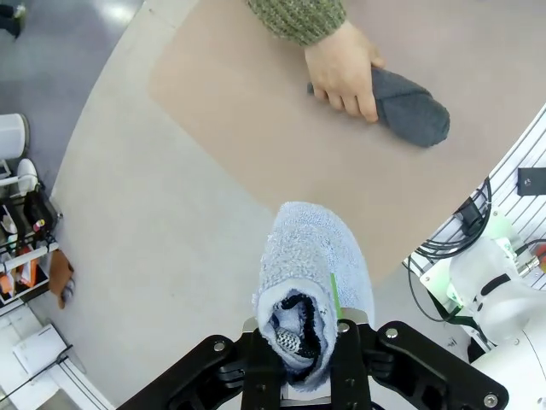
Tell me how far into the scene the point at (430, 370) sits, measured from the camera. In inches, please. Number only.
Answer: 3.1
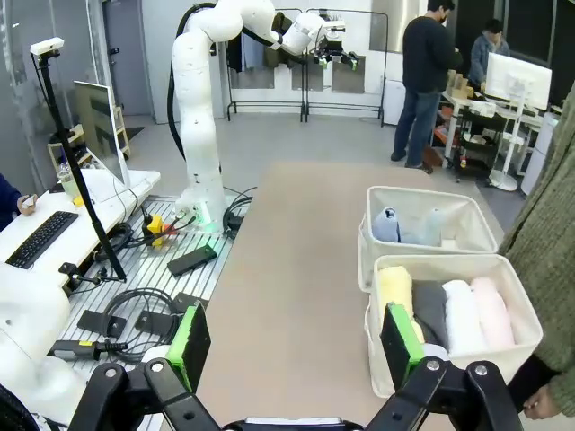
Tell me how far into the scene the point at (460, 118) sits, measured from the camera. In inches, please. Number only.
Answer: 104.6
